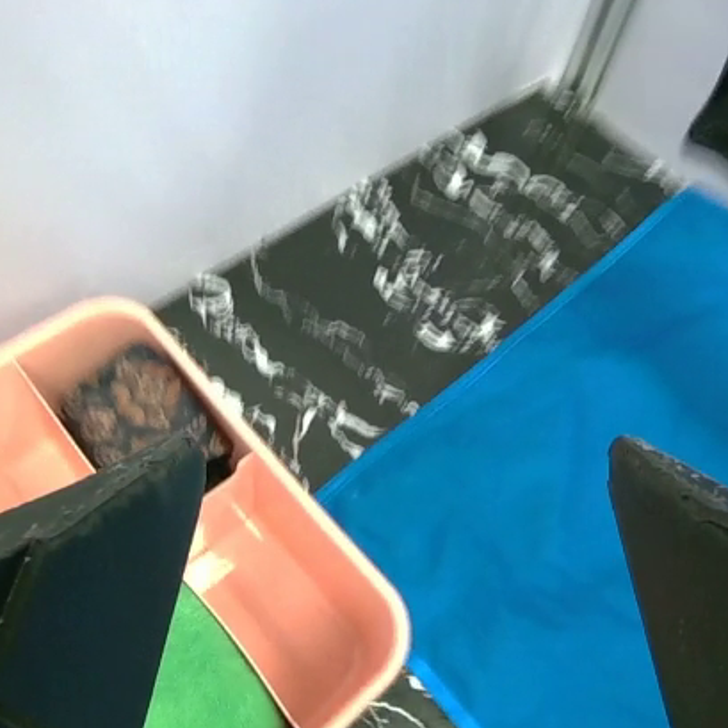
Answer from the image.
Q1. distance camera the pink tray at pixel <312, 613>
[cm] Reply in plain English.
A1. Relative to the camera, the pink tray sits at a depth of 36.8 cm.

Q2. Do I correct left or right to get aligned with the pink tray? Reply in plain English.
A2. With respect to the fingers, the pink tray is located on the left.

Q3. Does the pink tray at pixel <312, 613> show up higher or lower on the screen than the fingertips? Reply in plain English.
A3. In the camera image, the pink tray at pixel <312, 613> appears lower than the fingertips.

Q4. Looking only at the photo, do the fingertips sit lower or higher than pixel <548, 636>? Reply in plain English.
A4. The fingertips are higher in the photo.

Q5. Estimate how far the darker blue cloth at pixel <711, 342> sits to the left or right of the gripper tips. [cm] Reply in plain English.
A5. Seen from the wrist camera, the darker blue cloth at pixel <711, 342> is offset from the fingertips by 21.4 cm right.

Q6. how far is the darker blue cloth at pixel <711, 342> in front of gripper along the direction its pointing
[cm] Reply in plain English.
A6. Ignoring sideways offset, the darker blue cloth at pixel <711, 342> is ahead of the fingertips along the tool axis by 26.1 cm.

